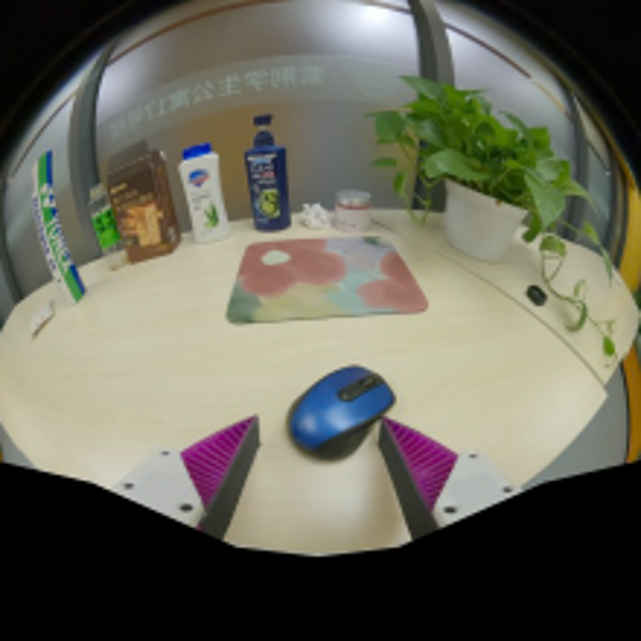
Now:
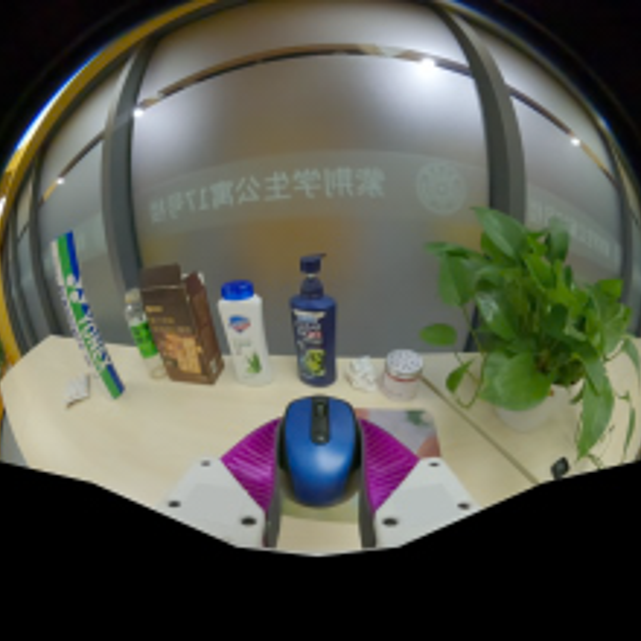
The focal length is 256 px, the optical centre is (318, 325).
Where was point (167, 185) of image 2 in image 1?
[129, 106]
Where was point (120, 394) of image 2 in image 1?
[82, 296]
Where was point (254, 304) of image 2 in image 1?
[212, 159]
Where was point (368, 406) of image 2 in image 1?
[325, 237]
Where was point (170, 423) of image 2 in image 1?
[132, 292]
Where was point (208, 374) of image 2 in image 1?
[167, 241]
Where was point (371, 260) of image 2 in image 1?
[314, 133]
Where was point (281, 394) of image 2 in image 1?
[239, 242]
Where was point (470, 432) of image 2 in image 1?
[430, 254]
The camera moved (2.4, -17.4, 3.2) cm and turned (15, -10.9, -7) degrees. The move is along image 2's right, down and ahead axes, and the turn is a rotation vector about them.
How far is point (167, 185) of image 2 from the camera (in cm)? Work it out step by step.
In image 1: (129, 106)
Lens distortion: too large to triangulate
Estimated depth ≈ 48.8 cm
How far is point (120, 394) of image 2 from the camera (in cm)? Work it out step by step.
In image 1: (82, 296)
Lens distortion: too large to triangulate
Estimated depth ≈ 44.5 cm
